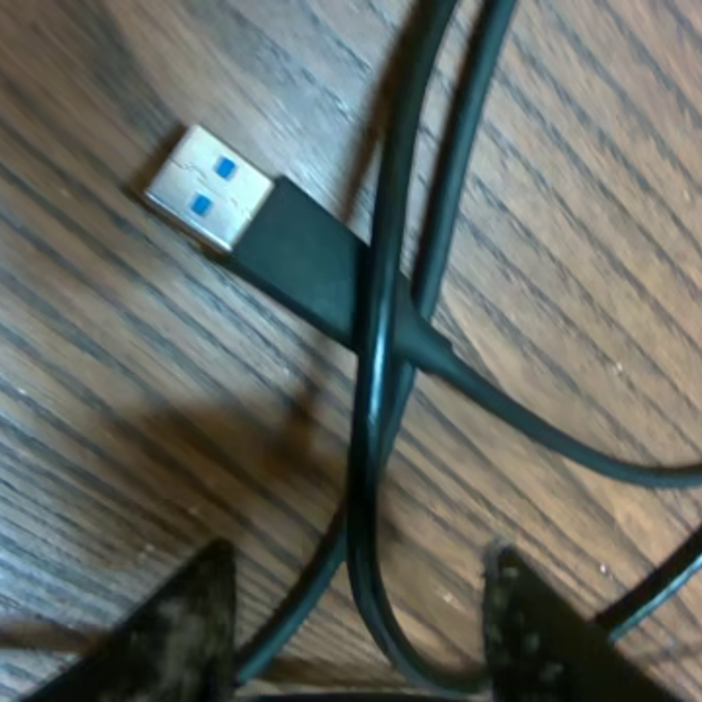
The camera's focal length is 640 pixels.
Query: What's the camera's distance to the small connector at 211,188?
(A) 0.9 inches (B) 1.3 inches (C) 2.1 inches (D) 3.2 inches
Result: (D) 3.2 inches
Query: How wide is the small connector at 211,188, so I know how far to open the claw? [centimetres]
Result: 1.3 centimetres
